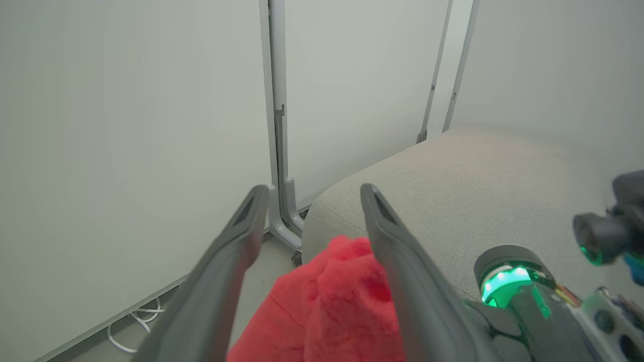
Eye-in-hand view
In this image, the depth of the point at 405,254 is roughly 7.2 centimetres.
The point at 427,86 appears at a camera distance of 136.5 centimetres.
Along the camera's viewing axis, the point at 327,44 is 78.9 centimetres out.
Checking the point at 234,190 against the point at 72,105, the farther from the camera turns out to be the point at 234,190.
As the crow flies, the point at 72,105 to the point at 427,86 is 145.5 centimetres.
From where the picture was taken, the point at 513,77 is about 112.7 centimetres away.
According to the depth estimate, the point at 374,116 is 112.7 centimetres from the camera.
